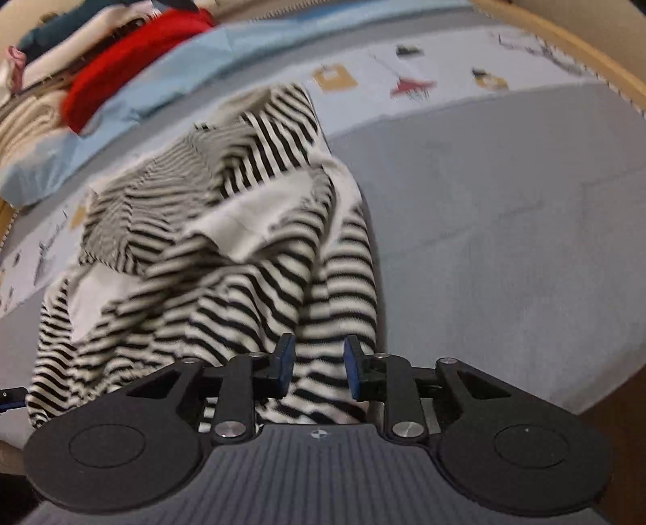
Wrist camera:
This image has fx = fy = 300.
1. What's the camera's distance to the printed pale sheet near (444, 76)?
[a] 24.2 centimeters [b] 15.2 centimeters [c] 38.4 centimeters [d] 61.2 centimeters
c
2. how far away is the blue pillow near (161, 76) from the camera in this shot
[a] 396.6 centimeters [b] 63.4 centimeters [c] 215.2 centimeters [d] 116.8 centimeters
b
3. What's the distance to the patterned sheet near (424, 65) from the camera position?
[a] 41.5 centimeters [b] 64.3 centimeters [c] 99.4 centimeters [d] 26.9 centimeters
a
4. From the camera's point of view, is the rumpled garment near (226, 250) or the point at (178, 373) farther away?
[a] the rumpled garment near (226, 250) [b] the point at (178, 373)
a
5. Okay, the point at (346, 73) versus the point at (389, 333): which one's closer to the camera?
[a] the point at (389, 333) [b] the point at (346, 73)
a
